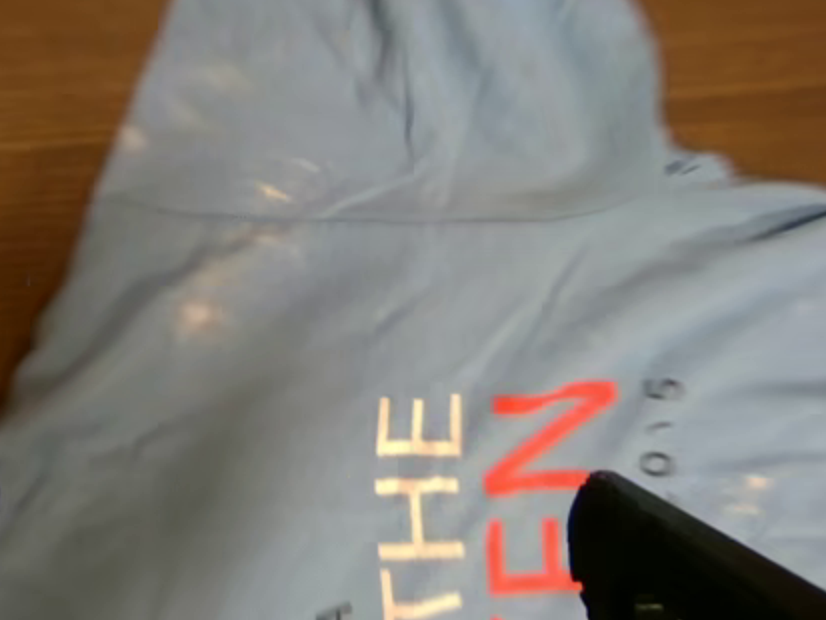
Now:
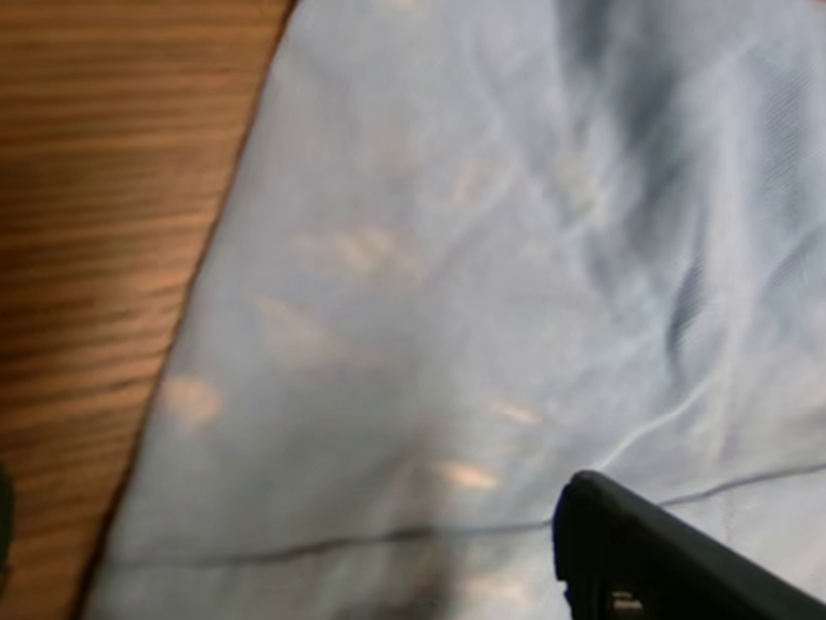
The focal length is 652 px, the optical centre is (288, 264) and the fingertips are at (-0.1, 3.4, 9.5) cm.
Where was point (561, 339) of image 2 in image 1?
[335, 129]
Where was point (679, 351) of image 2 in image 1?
[410, 141]
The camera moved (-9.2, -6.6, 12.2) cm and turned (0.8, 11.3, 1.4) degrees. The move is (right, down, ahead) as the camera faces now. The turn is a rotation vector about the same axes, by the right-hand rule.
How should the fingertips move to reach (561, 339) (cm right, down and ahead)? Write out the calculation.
In image 1: (335, 129)
Lens distortion: small
Corrected for the turn = (335, 129) rotated by (-0.8, -11.3, -1.4) degrees = (203, 138)
Shift in x = 203 - 561 = -358 px
Pixels from centre = 203 - 288 = -85 px
Depth = (focal length * move right - pixels from centre * move ahead) / shift = (652 * (-9.2) - (-85) * 12.2) / (-358) = (-5998.4 - (-1037)) / (-358) = -4961.4 / (-358) = 13.9 cm
Right of the camera = (x - centre x) * depth / focal length = (561 - 288) * 13.9 / 652 = 5.8 cm
Down from the camera = (y - centre y) * depth / focal length = (339 - 264) * 13.9 / 652 = 1.6 cm
Offset = (right, down, depth) - fingertips = (5.8, 1.6, 13.9) - (-0.1, 3.4, 9.5) = (5.9, -1.8, 4.4) cm
Between the fingers? no
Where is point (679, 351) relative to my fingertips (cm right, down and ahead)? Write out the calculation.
In image 1: (410, 141)
Lens distortion: small
Corrected for the turn = (410, 141) rotated by (-0.8, -11.3, -1.4) degrees = (277, 151)
Shift in x = 277 - 679 = -402 px
Pixels from centre = 277 - 288 = -11 px
Depth = (focal length * move right - pixels from centre * move ahead) / shift = (652 * (-9.2) - (-11) * 12.2) / (-402) = (-5998.4 - (-134.2)) / (-402) = -5864.2 / (-402) = 14.6 cm
Right of the camera = (x - centre x) * depth / focal length = (679 - 288) * 14.6 / 652 = 8.8 cm
Down from the camera = (y - centre y) * depth / focal length = (351 - 264) * 14.6 / 652 = 1.9 cm
Offset = (right, down, depth) - fingertips = (8.8, 1.9, 14.6) - (-0.1, 3.4, 9.5) = (8.9, -1.5, 5.1) cm
Between the fingers? no
